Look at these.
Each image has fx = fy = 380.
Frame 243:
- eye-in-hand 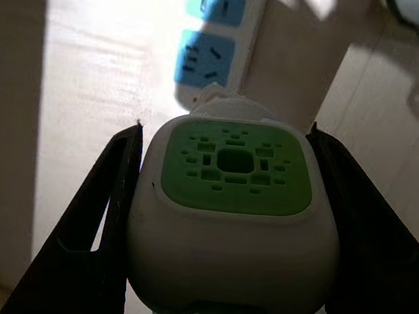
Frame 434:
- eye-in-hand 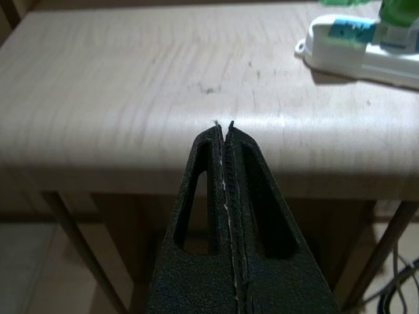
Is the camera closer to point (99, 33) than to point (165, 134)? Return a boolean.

false

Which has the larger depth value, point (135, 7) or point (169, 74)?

point (135, 7)

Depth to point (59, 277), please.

98.7 cm

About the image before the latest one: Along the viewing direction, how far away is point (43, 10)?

27.4 cm

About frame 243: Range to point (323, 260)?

8.1 cm

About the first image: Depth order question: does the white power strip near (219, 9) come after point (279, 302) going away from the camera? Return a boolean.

true

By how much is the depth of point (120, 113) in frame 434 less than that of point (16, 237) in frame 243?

8.9 cm

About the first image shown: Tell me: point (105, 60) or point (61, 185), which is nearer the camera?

point (105, 60)

